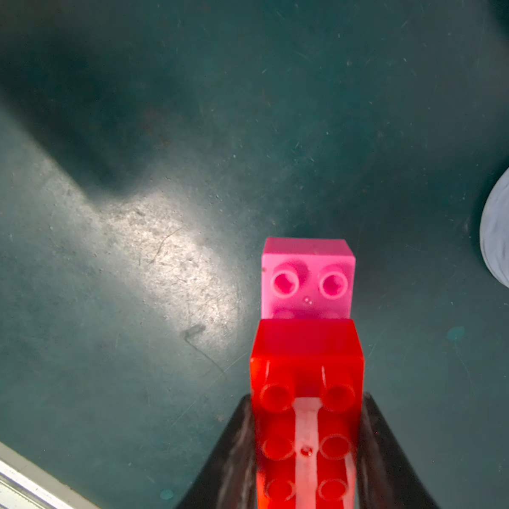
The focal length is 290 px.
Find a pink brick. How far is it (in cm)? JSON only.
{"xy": [307, 267], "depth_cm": 9.2}
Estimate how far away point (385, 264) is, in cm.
20.8
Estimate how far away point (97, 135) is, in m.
0.173
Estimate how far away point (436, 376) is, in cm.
23.9
